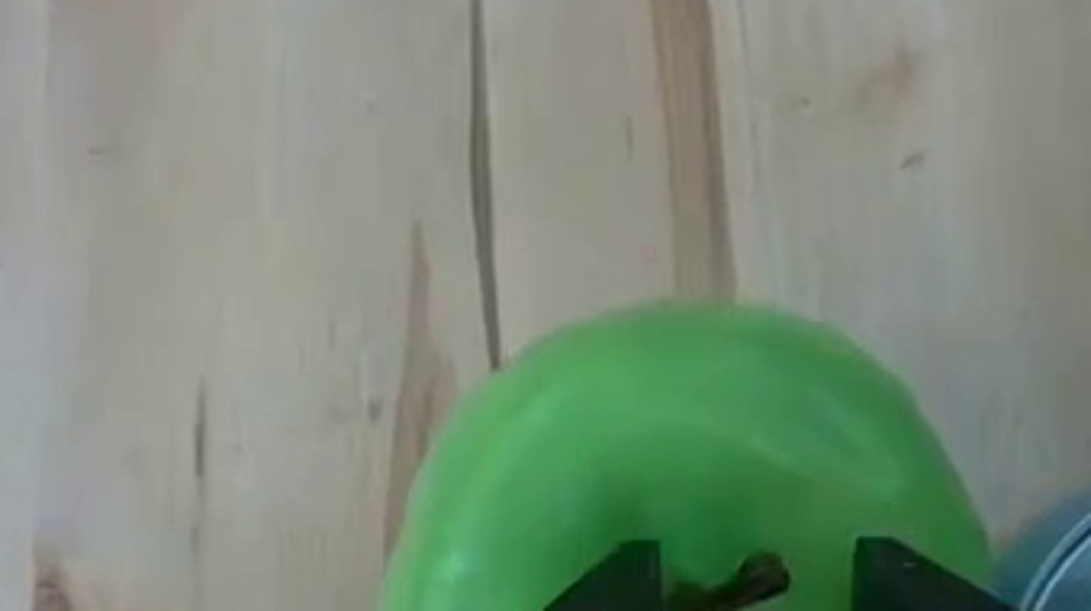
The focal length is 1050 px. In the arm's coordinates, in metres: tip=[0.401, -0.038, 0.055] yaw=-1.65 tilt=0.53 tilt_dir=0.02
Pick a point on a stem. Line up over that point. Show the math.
Stem: at (745, 583)
Going straight down, the gripper lands at: (764, 576)
Offset right in the image ≈ -0.002 m
Offset up in the image ≈ -0.001 m
Image right, in the arm's axes = (cos(yaw), sin(yaw)) = (cos(-1.65), sin(-1.65)) = (-0.079, -0.997)
Image up, in the arm's axes = (-sin(yaw), cos(yaw)) = (0.997, -0.079)
Move = offset right · image right + offset up · image up = -0.002 · (-0.079, -0.997) + (-0.001) · (0.997, -0.079) = (-0.001, 0.002) m
Target = tip + move = (0.401, -0.038) + (-0.001, 0.002) = (0.400, -0.036) m
Distance to move = √((-0.001)² + 0.002²) = 0.002 m
Lined up before the move (within 0.02 m)? 0.002 < 0.02, so yes
